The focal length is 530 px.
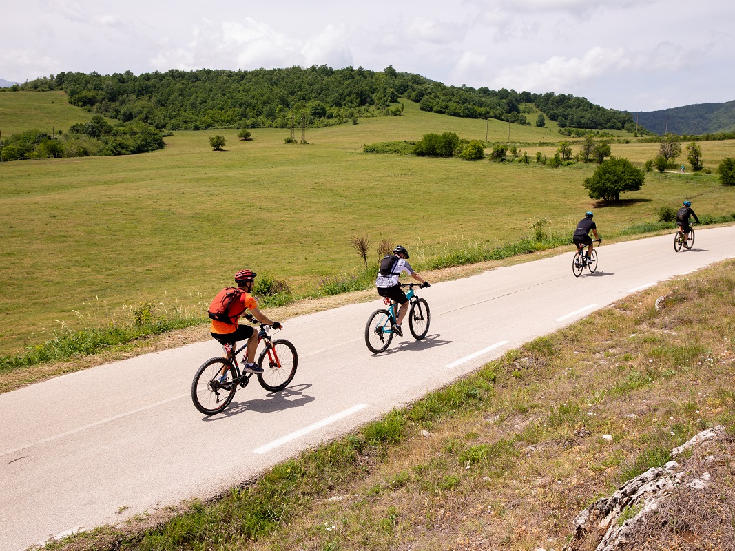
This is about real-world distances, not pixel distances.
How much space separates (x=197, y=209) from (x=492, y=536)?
61.5 m

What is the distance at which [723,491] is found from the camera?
3857 mm

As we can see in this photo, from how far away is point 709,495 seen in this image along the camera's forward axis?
3.85 meters

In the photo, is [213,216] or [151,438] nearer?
[151,438]

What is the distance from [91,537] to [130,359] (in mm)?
6286

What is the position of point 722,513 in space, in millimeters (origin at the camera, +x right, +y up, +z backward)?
(2476, -1661, -3635)

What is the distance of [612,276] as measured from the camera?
18.8 m

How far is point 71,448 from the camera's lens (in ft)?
23.4

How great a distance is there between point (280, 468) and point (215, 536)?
112cm

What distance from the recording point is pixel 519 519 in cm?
489

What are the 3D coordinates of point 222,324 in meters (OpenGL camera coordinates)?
(-2.25, -0.76, -8.15)

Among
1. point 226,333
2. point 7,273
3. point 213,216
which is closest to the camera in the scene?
point 226,333

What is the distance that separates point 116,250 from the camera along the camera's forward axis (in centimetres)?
4635

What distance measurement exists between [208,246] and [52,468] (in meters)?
43.1

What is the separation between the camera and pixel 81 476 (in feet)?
21.0

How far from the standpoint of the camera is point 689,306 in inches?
466

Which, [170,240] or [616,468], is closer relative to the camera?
[616,468]

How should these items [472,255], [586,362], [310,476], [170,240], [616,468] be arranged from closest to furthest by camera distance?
[616,468], [310,476], [586,362], [472,255], [170,240]

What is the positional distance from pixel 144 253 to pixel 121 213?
52.0 ft

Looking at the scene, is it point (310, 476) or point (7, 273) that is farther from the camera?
point (7, 273)

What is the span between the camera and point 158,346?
1190 cm

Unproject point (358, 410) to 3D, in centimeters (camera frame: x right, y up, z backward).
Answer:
(-14, -210, -814)

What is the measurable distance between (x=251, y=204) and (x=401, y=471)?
6234 cm
